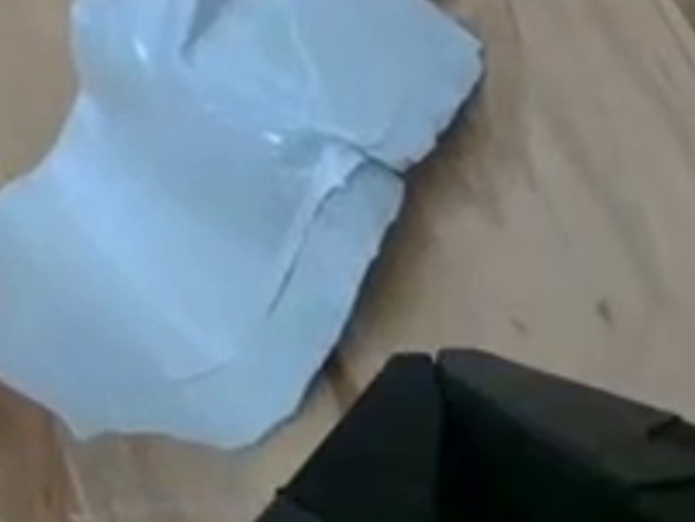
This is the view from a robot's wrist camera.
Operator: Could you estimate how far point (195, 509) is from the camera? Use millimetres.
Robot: ~176 mm
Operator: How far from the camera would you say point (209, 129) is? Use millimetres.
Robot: ~172 mm
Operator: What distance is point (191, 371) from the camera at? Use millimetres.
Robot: ~175 mm
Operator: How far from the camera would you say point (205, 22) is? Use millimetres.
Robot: ~169 mm
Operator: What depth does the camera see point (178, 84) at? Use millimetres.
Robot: ~172 mm
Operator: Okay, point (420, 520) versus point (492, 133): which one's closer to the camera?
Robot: Point (420, 520)
